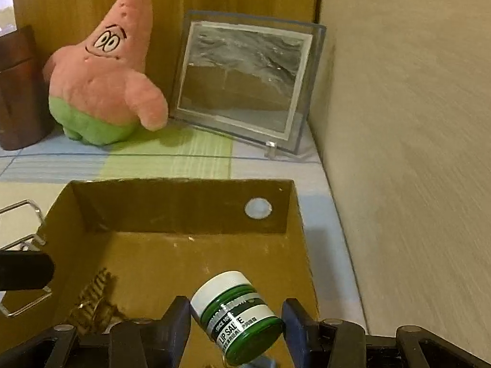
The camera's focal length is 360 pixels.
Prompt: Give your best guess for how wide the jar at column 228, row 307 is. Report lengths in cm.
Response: I'd estimate 2.4 cm.

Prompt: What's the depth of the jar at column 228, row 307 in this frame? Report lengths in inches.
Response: Maybe 5.1 in.

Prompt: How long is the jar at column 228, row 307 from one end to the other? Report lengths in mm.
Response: I'd put the jar at column 228, row 307 at 35 mm.

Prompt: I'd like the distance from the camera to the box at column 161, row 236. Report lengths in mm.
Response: Maybe 350 mm.

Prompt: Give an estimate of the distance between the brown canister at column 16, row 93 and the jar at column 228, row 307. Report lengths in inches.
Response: It comes to 20.6 in.

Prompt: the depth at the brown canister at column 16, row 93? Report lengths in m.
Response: The depth is 0.456 m.

